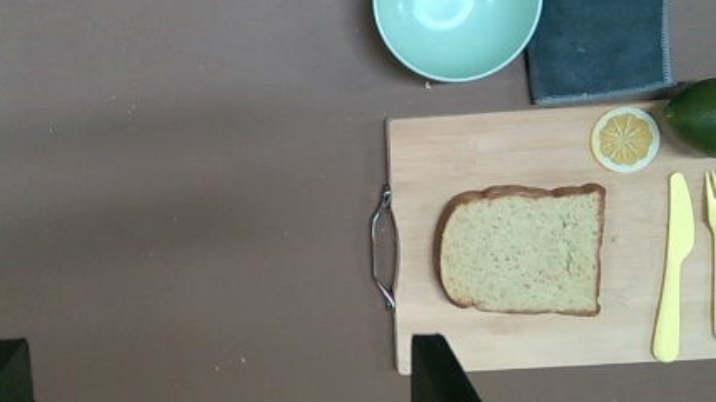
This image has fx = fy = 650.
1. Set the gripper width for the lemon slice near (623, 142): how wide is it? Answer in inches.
2 in
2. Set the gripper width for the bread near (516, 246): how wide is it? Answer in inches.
5 in
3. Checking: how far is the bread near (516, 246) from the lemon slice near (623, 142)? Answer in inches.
5 in
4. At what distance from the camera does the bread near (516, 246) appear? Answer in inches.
22 in
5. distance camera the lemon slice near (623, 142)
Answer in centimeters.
56 cm
